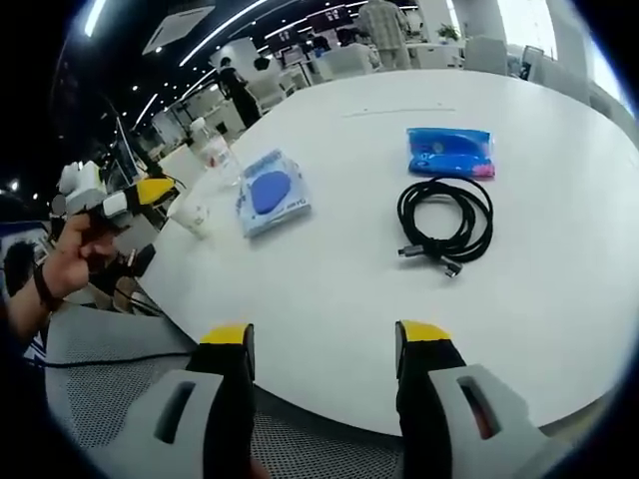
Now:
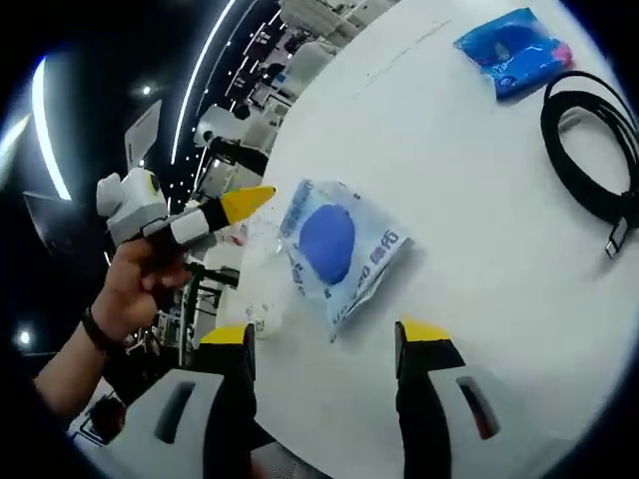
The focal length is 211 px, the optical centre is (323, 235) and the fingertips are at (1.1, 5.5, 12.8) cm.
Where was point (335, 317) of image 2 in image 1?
[252, 228]
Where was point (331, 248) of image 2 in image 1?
[268, 195]
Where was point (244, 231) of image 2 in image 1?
[221, 158]
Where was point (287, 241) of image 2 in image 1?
[244, 181]
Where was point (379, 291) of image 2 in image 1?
[282, 224]
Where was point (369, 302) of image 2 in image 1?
[274, 227]
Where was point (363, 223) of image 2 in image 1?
[295, 190]
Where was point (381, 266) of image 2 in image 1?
[288, 211]
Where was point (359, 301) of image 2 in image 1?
[268, 225]
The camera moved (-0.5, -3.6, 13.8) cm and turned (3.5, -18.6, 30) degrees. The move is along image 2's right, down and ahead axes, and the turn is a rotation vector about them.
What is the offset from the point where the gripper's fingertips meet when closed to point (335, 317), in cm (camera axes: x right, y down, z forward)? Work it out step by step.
In image 1: (252, 228)
Lens distortion: small
Without the rotation = (252, 228) rotated by (-3.5, 18.6, -30) degrees = (329, 258)
Parallax in y = 258 − 317 = -59 px
Pixels from centre = 258 − 235 = 23 px
Depth = (focal length × move down − pixels from centre × move ahead) / parallax = (211 × (-3.6) − 23 × 13.8) / (-59) = (-759.6 − 317.4) / (-59) = -1077 / (-59) = 18.3 cm
Right of the camera ≈ 1.2 cm
Down from the camera ≈ 7.5 cm
From the fingertips = (right, down, depth) − fingertips = (1.2, 7.5, 18.3) − (1.1, 5.5, 12.8) = (0.1, 2.0, 5.5) cm
If I closed now, would that point be between the fingertips? no
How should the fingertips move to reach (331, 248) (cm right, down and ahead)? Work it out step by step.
In image 1: (268, 195)
Lens distortion: too large to triangulate
Depth ≈ 21.7 cm
Right of the camera = (x − centre x) × depth / focal length = (331 − 323) × 21.7 / 211 = 0.8 cm
Down from the camera = (y − centre y) × depth / focal length = (248 − 235) × 21.7 / 211 = 1.3 cm
From the fingertips = (right, down, depth) − fingertips = (0.8, 1.3, 21.7) − (1.1, 5.5, 12.8) = (-0.3, -4.2, 8.9) cm
If I closed now, would that point be between the fingertips? no
